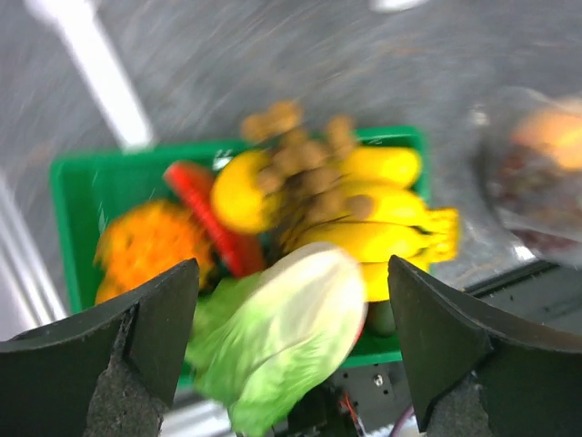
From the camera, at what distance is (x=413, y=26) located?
1.345 ft

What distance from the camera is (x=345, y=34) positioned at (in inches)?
15.91

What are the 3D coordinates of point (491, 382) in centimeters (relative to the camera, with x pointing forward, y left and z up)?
(7.1, -3.9, -3.3)

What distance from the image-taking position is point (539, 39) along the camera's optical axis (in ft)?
1.392

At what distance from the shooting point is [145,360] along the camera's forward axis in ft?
0.317

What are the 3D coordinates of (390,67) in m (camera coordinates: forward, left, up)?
(0.412, -0.110, 0.177)

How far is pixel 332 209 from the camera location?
29.7 cm

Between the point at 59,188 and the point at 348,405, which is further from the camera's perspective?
the point at 348,405

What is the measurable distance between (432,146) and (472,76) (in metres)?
0.095

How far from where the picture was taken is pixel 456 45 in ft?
1.366

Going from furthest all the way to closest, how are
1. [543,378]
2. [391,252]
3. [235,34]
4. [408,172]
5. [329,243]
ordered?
[235,34] > [408,172] > [391,252] > [329,243] > [543,378]

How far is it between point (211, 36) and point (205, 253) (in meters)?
0.240

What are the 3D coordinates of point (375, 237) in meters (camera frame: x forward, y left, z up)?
(0.318, -0.070, -0.015)

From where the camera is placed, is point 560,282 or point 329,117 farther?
point 560,282

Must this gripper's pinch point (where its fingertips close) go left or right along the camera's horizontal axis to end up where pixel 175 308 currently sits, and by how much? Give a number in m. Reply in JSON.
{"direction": "left", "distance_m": 0.039}

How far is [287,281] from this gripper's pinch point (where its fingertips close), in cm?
12.5

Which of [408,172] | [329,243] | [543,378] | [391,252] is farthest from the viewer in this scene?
[408,172]

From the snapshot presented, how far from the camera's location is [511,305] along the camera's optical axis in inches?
17.90

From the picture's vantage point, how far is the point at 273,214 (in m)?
0.331

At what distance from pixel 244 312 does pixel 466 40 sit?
398 mm

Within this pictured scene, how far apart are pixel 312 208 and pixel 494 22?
329mm

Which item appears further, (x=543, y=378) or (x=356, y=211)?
(x=356, y=211)

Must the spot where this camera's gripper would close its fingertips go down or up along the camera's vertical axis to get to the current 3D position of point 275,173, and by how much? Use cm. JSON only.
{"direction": "up", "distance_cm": 5.7}

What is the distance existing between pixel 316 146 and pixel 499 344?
23.0 centimetres

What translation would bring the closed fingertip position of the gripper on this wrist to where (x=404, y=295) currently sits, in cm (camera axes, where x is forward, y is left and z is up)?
(-2.3, -4.0, -0.8)

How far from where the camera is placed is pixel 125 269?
310 mm

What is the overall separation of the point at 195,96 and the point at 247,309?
9.86 inches
